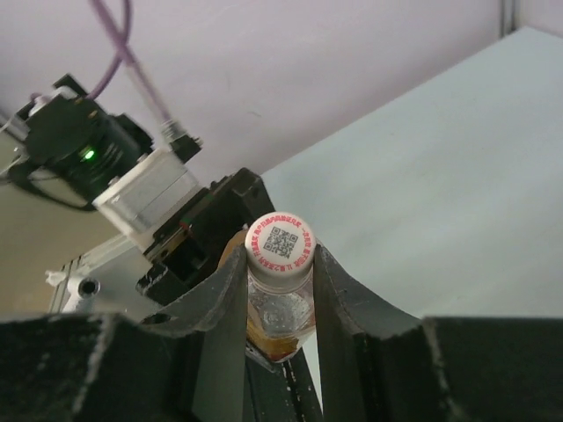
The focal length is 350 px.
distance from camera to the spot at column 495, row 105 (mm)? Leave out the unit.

650

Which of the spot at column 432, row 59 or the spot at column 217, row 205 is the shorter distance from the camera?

spot at column 217, row 205

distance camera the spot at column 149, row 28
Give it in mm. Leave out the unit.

631

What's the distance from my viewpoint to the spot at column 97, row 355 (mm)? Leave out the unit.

32

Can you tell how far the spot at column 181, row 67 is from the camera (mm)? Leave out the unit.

689

